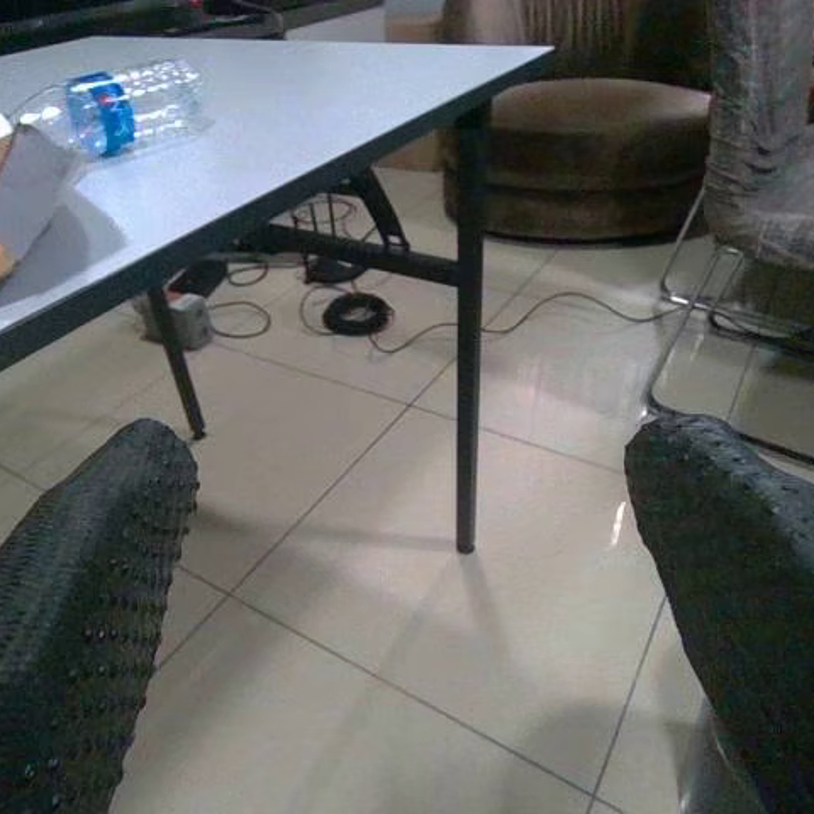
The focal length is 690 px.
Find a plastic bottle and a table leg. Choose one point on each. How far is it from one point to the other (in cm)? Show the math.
Plastic bottle: pixel (100, 114), depth ≈ 45.6 cm
Table leg: pixel (190, 414), depth ≈ 130.9 cm
Offset in the image plane ≈ 25.1 cm
Depth offset = 130.9 - 45.6 = 85.3 cm
Total distance = sqrt(offset in the image plane^2 + depth offset^2) = sqrt(25.1^2 + 85.3^2) = 88.9 cm
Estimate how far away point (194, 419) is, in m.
1.315
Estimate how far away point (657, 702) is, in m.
0.851
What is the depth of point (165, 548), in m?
0.090
